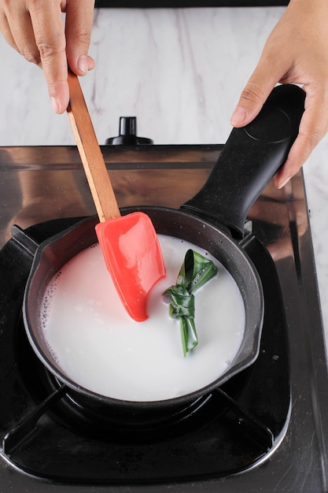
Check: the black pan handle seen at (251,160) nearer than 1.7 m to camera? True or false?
true
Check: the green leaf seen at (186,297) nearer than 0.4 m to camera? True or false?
false
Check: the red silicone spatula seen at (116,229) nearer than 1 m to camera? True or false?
true
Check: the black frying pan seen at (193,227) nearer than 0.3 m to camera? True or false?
false
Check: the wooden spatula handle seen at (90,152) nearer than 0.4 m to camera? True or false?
false
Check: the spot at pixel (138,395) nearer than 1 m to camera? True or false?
true
